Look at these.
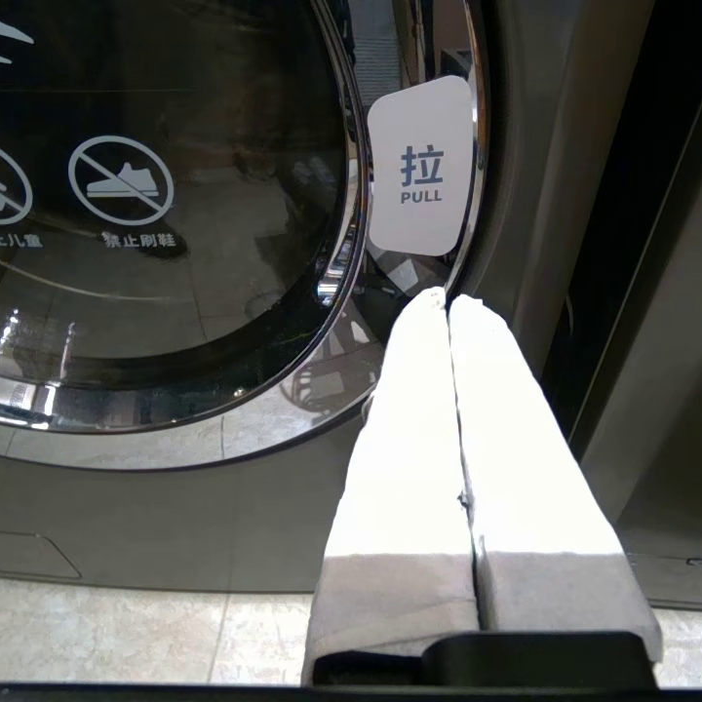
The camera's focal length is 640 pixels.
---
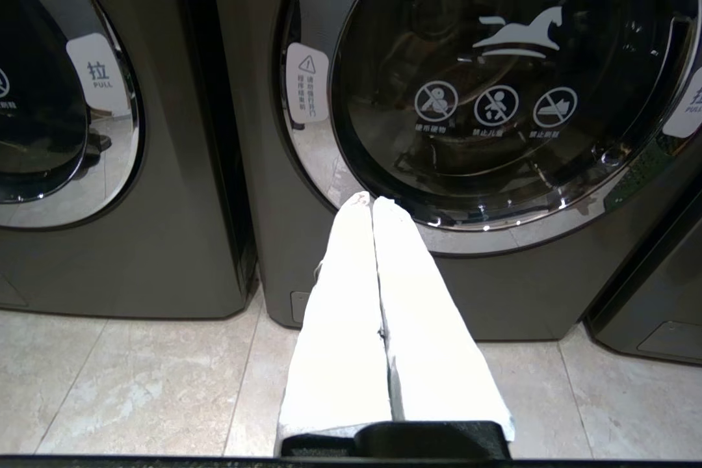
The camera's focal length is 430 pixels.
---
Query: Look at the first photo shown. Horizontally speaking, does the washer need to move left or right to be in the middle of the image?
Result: right
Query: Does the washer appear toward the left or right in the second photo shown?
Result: right
